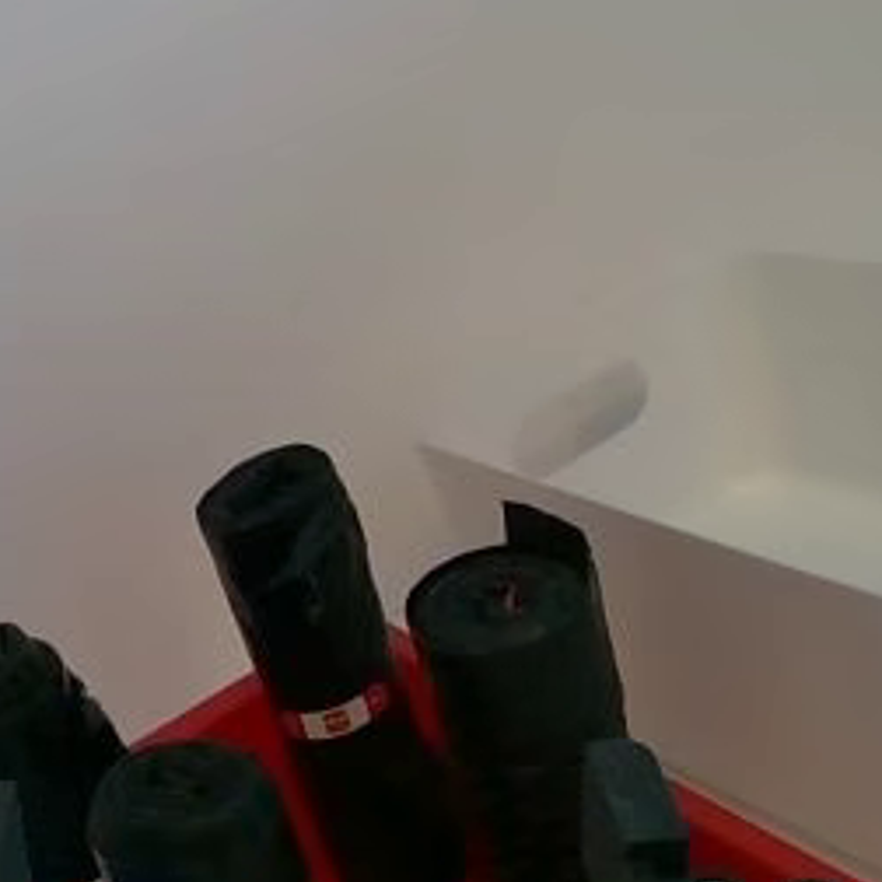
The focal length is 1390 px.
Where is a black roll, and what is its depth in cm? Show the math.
Position in the image: (285, 533)
Edge pixels: (277, 707), (395, 662)
Apparent size = √((395 − 277)² + (707 − 662)²) = 126 px
True size ≈ 3.9 cm
Depth = focal length × true size / apparent size = 1390 × 3.9 / 126 = 43.0 cm
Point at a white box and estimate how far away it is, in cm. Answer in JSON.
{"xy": [789, 418], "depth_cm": 61.9}
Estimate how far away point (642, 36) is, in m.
0.64
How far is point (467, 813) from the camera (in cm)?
33.1
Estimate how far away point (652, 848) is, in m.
0.17
